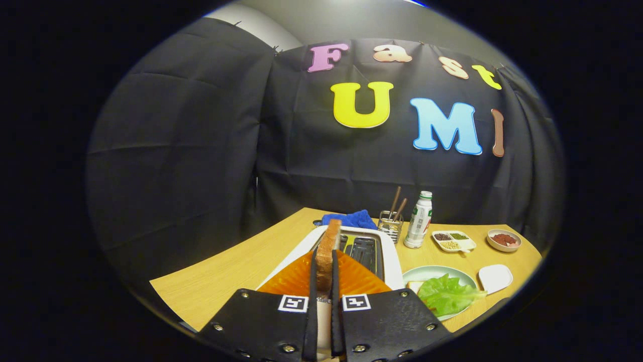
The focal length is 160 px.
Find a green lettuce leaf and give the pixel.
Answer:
[448,294]

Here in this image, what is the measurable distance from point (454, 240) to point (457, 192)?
0.272 meters

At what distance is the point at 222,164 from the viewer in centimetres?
68.1

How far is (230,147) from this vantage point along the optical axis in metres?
0.704

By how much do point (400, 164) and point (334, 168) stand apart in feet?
0.963

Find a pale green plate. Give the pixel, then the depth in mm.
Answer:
(427,273), 275 mm

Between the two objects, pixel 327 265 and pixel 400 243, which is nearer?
pixel 327 265

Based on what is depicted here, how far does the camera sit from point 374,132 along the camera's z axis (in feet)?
2.148

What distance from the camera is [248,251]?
0.389 metres

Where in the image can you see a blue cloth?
(351, 219)

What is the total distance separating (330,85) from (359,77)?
6.11 inches

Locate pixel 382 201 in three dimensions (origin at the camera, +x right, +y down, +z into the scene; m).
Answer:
(0.244, 0.071, 0.683)

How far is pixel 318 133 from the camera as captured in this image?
2.409ft

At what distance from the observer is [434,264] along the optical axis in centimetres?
32.9

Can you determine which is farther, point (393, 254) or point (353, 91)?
point (353, 91)

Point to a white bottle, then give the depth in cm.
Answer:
[418, 227], 41.1 cm

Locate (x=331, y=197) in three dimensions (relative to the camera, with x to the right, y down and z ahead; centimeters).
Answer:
(2.6, 5.2, 75.9)

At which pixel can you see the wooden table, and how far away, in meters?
(225,271), 0.281 meters

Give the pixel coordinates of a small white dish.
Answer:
(495, 278)

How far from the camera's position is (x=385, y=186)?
67.0 centimetres

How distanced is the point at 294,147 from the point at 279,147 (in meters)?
0.092

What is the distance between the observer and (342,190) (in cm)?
73.6

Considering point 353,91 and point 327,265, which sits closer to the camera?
point 327,265
